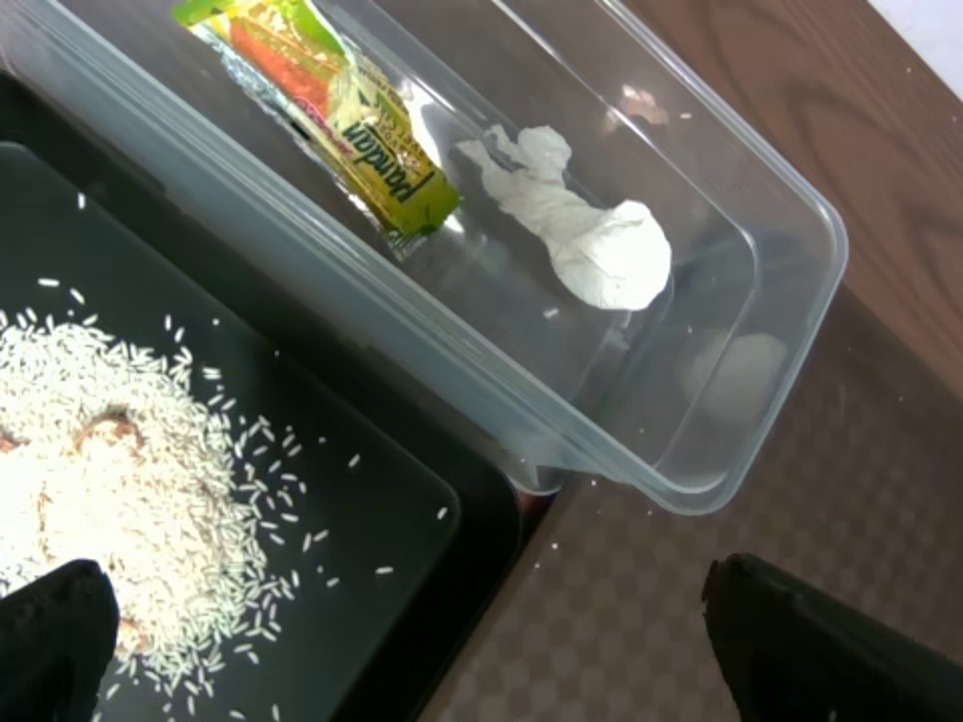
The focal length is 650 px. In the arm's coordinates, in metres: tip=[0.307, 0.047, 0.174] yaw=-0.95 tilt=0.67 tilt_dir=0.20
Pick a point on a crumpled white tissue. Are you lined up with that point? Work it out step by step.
Crumpled white tissue: at (582, 221)
Going straight down, the gripper lands at: (264, 505)
Gap right in the image ≈ 0.126 m
Gap up in the image ≈ 0.121 m
Image right, in the arm's axes = (cos(yaw), sin(yaw)) = (cos(-0.95), sin(-0.95)) = (0.582, -0.813)
Image up, in the arm's axes = (-sin(yaw), cos(yaw)) = (0.813, 0.582)
Move = gap right × image right + gap up × image up = 0.126 × (0.582, -0.813) + 0.121 × (0.813, 0.582) = (0.172, -0.032) m
Target = tip + move = (0.307, 0.047) + (0.172, -0.032) = (0.479, 0.015) m
Distance to move = √(0.172² + (-0.032)²) = 0.175 m
Lined up (within 0.02 m)? 0.175 ≥ 0.02, so no
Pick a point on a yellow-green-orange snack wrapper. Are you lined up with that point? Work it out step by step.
Yellow-green-orange snack wrapper: at (332, 121)
Going straight down, the gripper lands at: (264, 505)
Gap right in the image ≈ 0.020 m
Gap up in the image ≈ 0.162 m
Image right, in the arm's axes = (cos(yaw), sin(yaw)) = (cos(-0.95), sin(-0.95)) = (0.582, -0.813)
Image up, in the arm's axes = (-sin(yaw), cos(yaw)) = (0.813, 0.582)
Move = gap right × image right + gap up × image up = 0.020 × (0.582, -0.813) + 0.162 × (0.813, 0.582) = (0.143, 0.078) m
Target = tip + move = (0.307, 0.047) + (0.143, 0.078) = (0.450, 0.125) m
Distance to move = √(0.143² + 0.078²) = 0.163 m
Lined up (within 0.02 m)? 0.163 ≥ 0.02, so no
